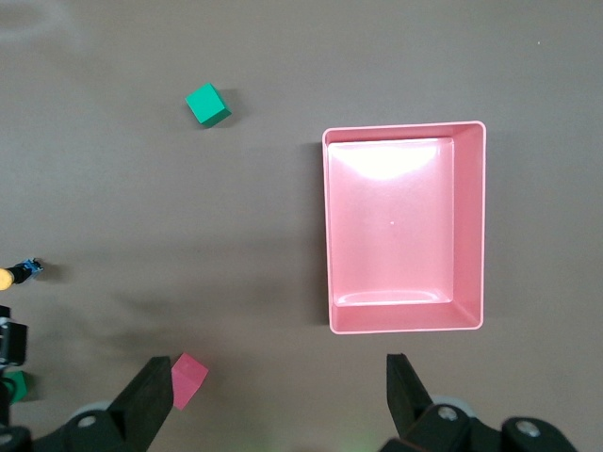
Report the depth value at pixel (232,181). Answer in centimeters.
Around 66 cm.
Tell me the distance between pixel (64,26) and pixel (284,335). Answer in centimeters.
Somewhere around 68 cm.
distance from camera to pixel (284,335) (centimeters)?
About 69 cm.
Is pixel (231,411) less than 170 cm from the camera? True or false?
true
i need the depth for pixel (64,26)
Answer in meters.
0.63 m or so.
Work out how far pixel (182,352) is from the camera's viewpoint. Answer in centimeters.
I'd say 71 cm.
